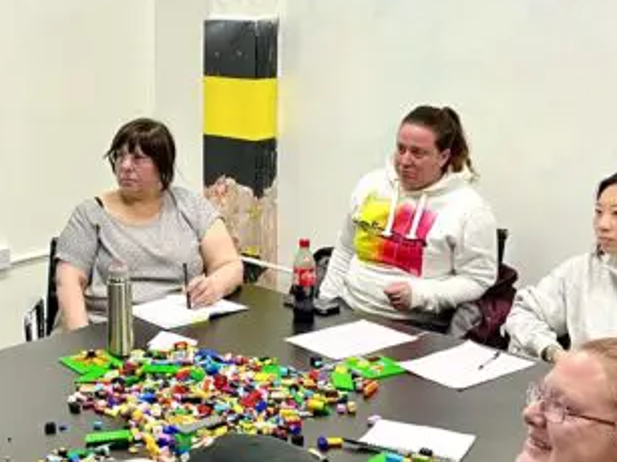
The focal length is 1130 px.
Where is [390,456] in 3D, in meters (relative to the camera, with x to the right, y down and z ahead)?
(0.17, 0.47, 2.38)

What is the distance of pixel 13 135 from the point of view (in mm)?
4952

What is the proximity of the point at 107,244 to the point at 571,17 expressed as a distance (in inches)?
74.5

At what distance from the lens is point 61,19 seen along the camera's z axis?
5.07 metres

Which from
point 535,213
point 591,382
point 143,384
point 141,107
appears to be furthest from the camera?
point 141,107

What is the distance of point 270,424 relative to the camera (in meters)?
2.51

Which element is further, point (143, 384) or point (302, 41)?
point (302, 41)

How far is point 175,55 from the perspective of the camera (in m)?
5.44

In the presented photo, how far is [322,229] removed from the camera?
205 inches

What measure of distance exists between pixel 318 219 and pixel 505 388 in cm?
237

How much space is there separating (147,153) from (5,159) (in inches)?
57.1

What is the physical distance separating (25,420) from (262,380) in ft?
1.96

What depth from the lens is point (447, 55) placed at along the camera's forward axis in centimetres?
465

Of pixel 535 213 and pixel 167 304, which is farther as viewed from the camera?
pixel 535 213

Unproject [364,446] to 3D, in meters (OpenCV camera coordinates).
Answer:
(0.12, 0.47, 2.48)

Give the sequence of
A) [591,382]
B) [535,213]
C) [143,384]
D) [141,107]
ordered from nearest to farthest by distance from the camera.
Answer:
[591,382] < [143,384] < [535,213] < [141,107]

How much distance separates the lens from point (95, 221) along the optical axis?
12.4ft

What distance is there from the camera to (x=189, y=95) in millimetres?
5425

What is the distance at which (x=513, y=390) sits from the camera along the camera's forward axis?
2928mm

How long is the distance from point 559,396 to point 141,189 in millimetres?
2242

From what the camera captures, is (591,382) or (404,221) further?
(404,221)

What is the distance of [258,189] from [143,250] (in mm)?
1531

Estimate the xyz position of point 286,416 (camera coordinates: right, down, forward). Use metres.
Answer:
(-0.05, 0.42, 2.56)
